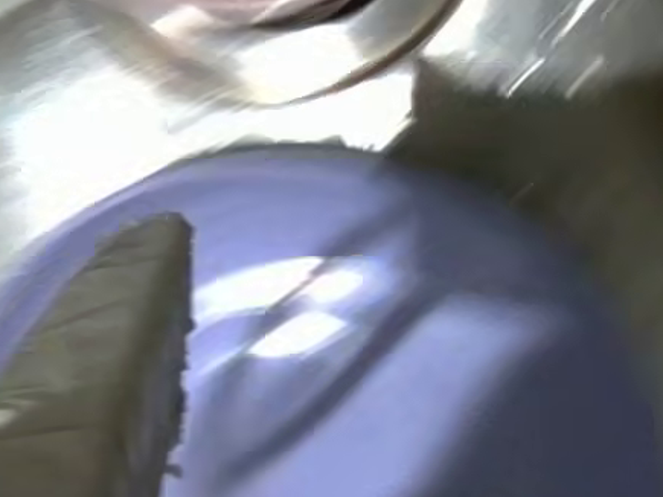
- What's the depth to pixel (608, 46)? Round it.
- Looks like 26 centimetres.
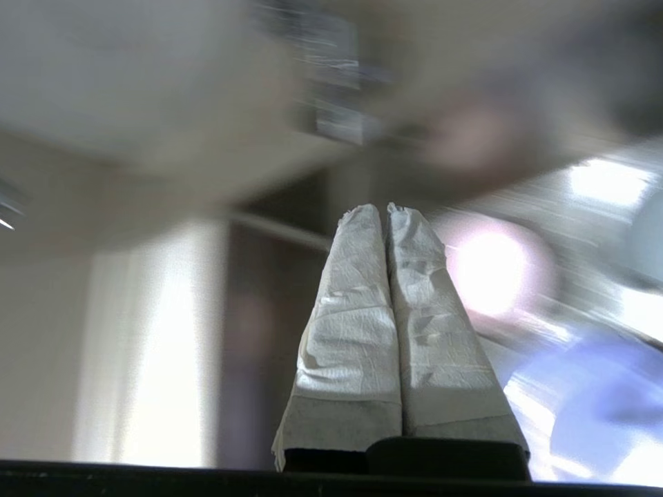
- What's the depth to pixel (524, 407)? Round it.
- Looks like 45 centimetres.
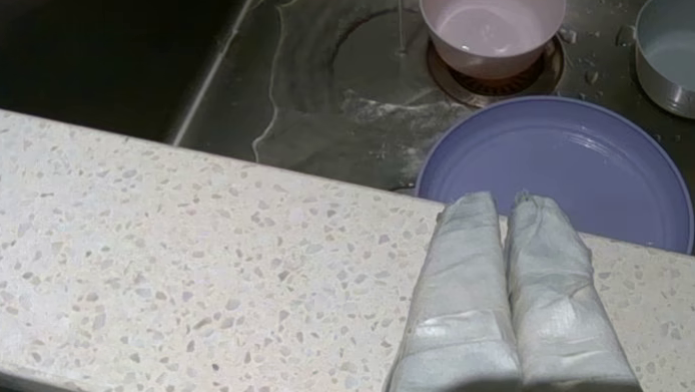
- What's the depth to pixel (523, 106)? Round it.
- Looks like 51 centimetres.
